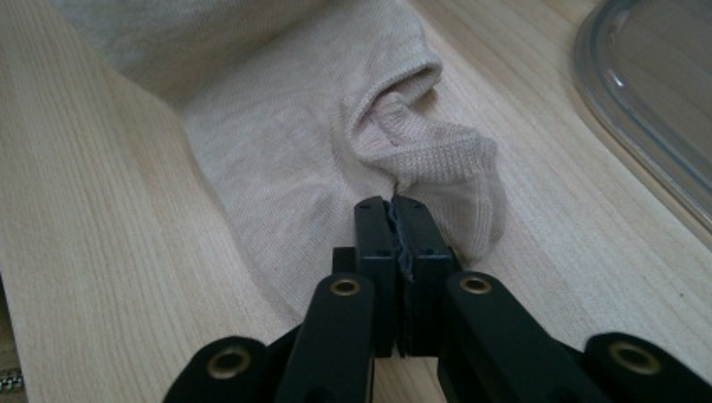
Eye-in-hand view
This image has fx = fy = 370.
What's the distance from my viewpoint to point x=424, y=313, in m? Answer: 0.064 meters
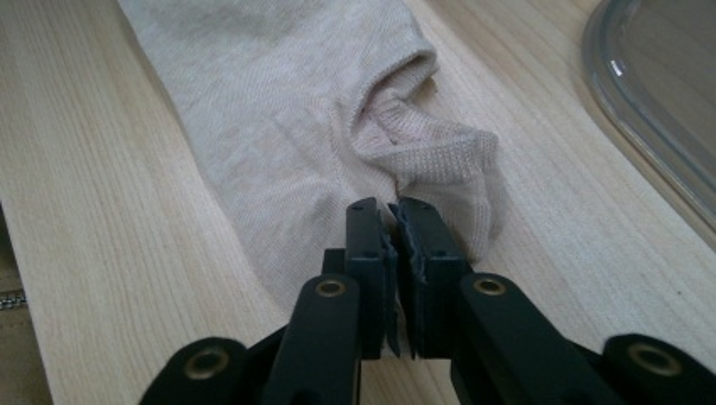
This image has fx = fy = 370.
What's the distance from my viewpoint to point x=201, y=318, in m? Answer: 0.118 meters
